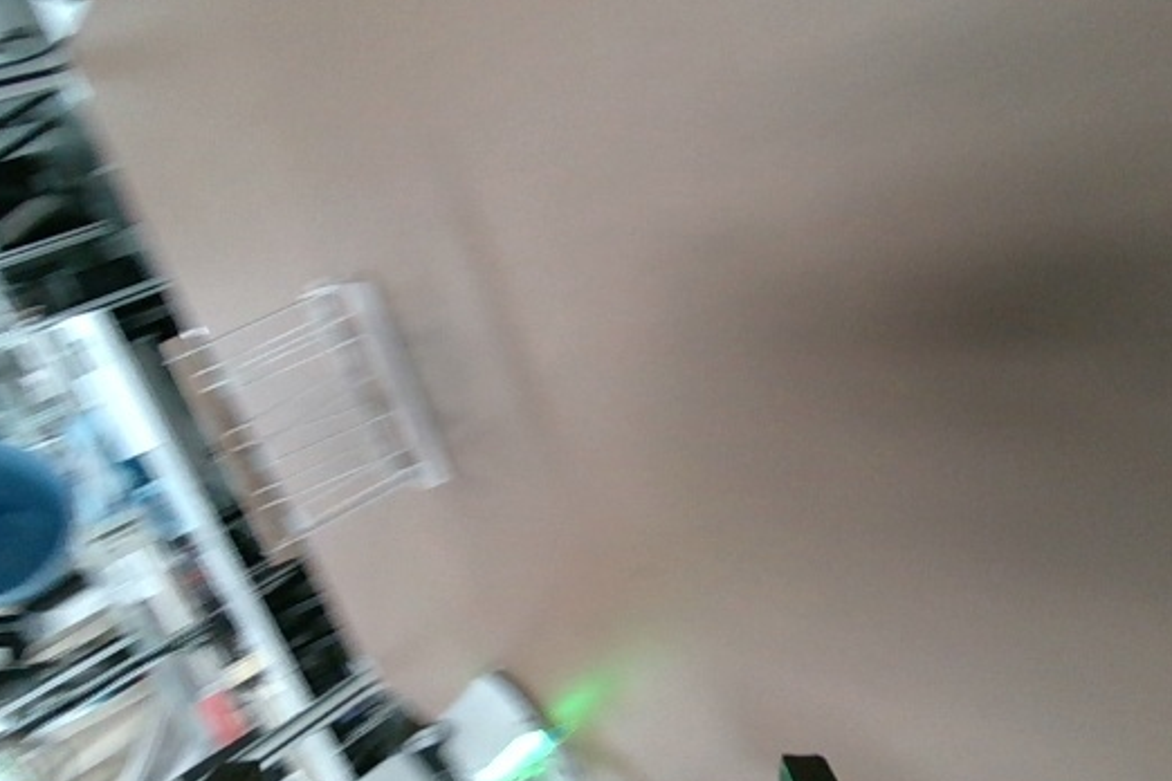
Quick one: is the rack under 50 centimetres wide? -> Yep
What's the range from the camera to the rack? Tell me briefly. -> The camera sees the rack at a depth of 96 centimetres.
